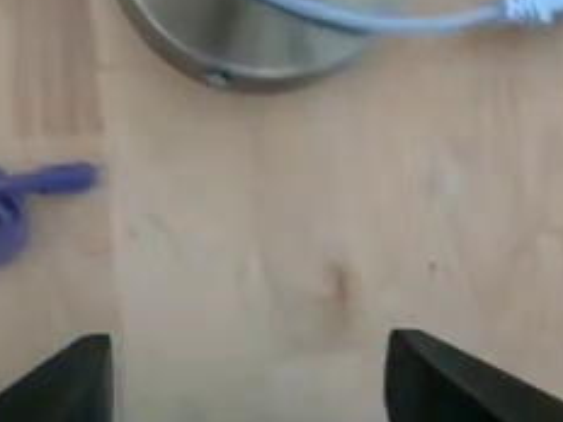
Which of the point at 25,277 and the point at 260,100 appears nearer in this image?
the point at 25,277

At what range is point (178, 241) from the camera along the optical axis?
0.244m

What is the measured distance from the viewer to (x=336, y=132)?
0.262 m

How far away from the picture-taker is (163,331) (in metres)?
0.239

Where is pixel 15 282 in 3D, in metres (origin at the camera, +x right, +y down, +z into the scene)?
(-0.082, 0.022, 0.230)

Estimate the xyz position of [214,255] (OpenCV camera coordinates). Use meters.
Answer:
(-0.022, 0.014, 0.246)

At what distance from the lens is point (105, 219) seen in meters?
0.239

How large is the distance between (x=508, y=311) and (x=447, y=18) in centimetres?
10.1

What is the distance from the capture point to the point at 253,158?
0.831ft

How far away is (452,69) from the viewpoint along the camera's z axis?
0.275 metres

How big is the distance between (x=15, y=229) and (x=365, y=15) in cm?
12.8

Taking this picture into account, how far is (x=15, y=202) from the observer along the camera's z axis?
227mm

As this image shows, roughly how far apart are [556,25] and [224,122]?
0.124m

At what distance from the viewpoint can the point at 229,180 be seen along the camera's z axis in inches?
9.86

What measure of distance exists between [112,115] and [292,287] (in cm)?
7.9

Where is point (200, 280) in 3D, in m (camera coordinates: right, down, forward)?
(-0.026, 0.022, 0.244)

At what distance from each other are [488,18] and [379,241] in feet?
0.269

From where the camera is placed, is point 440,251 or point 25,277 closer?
point 25,277

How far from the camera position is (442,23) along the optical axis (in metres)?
0.267

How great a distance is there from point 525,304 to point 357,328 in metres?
0.058
